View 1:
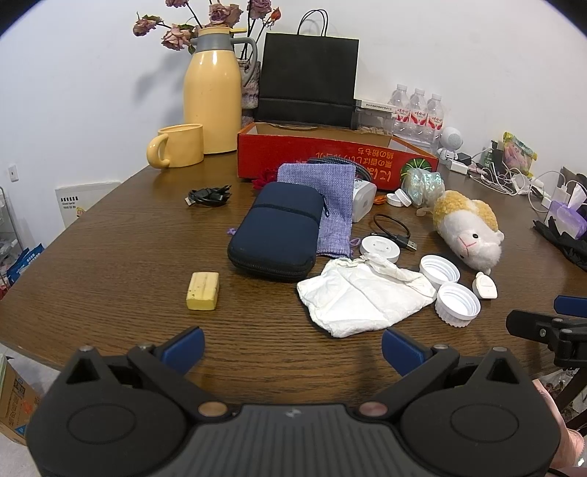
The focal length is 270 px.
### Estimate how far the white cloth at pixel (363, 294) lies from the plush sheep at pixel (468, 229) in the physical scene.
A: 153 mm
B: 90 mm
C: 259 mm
A

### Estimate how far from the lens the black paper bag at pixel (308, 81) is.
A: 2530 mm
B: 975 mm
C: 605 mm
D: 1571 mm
C

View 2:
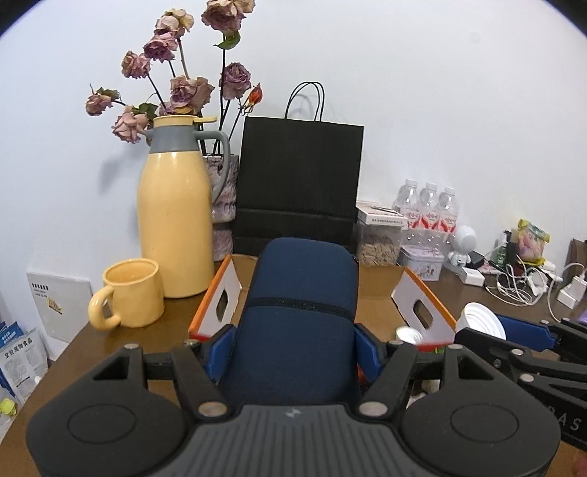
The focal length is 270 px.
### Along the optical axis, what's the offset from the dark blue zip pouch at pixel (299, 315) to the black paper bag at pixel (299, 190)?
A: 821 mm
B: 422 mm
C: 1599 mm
B

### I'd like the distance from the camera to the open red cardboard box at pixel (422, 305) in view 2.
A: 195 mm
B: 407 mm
B

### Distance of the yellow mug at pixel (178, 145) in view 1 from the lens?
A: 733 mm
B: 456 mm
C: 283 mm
B

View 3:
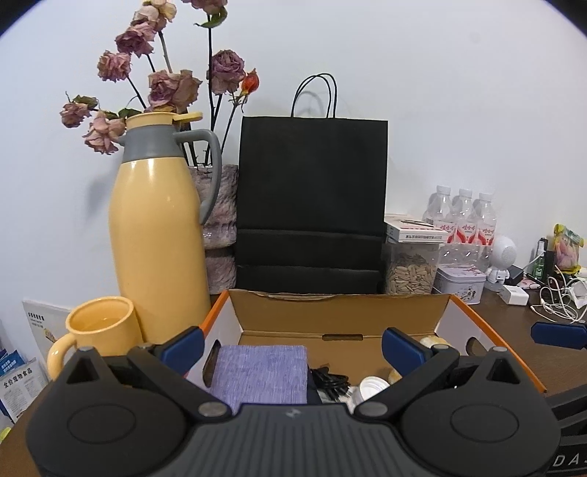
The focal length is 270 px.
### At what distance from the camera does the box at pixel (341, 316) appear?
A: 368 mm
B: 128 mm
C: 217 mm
A

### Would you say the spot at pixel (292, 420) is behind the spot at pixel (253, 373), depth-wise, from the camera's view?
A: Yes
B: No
B

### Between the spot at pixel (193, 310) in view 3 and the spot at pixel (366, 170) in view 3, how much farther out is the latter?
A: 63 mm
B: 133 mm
A

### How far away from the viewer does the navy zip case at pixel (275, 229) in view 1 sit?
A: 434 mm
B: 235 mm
B

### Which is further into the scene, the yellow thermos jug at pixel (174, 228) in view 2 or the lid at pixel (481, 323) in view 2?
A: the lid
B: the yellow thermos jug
B

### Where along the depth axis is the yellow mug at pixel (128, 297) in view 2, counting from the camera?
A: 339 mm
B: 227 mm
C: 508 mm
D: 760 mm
A

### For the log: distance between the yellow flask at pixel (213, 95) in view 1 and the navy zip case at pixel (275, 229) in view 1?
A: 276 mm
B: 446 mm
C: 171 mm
B

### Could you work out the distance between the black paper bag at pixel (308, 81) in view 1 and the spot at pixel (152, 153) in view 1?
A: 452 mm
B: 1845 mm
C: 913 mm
A

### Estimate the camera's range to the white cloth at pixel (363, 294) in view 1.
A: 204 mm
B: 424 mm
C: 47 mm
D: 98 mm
A

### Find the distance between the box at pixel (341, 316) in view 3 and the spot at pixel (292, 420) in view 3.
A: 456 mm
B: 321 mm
B

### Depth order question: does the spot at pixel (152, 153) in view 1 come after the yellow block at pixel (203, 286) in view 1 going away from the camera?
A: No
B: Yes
B

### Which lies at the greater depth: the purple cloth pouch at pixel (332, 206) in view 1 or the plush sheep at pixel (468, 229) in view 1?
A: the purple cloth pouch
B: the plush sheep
A

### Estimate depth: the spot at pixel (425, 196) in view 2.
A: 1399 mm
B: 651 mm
B

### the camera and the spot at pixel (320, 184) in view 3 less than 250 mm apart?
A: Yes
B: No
B

